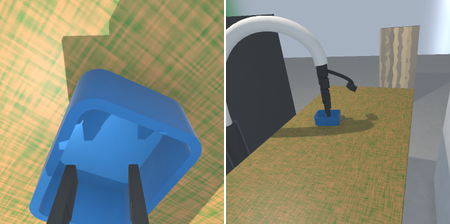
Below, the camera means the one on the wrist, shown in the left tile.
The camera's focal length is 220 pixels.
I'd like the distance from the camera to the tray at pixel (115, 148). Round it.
16 cm.
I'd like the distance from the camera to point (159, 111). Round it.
12 cm.
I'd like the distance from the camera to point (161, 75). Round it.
13 cm.
